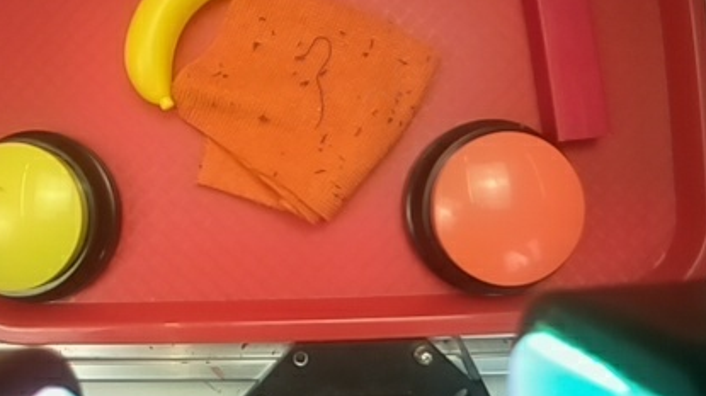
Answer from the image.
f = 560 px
**Question:** Seen from the reverse side of a transparent slide of this photo, which side of the red block near (563,51) is the yellow button near (21,216) on: right or left?
**Answer:** Right.

**Question:** Suppose the picture is reflected across a vertical line. Would the orange button near (506,209) then sit to the left or right of the yellow button near (21,216)?
**Answer:** Left.

